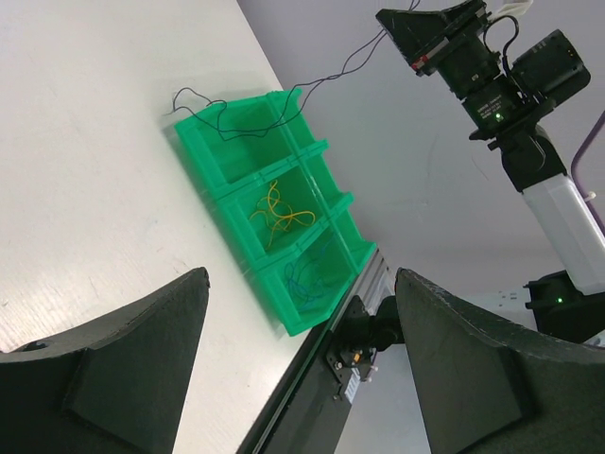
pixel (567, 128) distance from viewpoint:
70.1 cm
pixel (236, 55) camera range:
73.6 cm
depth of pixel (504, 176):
79.1 cm
